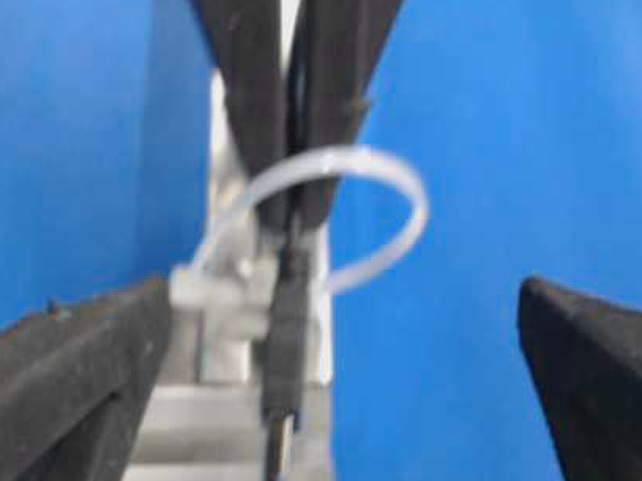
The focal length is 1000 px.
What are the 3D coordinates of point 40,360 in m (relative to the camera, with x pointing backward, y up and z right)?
(-0.104, -0.012, -0.029)

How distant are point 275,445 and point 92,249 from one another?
11.1cm

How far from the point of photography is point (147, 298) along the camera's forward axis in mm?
141

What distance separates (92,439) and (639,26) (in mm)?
263

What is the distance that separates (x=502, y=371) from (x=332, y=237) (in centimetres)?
6.0

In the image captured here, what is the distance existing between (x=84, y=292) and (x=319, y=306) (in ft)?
0.230

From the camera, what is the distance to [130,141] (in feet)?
0.963

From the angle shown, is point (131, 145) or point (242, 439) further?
point (131, 145)

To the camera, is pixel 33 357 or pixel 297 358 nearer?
pixel 33 357

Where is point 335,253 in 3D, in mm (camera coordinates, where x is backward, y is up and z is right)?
(-277, -3, 4)

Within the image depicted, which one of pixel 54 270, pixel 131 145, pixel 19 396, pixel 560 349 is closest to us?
pixel 19 396

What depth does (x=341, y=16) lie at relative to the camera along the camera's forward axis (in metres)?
0.192

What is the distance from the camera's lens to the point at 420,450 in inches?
9.70

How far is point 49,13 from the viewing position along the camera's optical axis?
32.0 centimetres

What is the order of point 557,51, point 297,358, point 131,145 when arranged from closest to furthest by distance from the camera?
point 297,358 → point 131,145 → point 557,51

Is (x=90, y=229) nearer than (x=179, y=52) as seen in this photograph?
Yes

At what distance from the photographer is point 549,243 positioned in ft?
0.927

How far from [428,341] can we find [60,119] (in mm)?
126

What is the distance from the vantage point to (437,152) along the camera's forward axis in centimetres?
29.9

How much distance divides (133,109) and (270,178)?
118 mm

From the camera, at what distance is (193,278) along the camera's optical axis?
225 millimetres

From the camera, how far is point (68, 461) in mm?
125

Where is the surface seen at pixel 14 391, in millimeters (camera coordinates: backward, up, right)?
(-96, -14, -29)
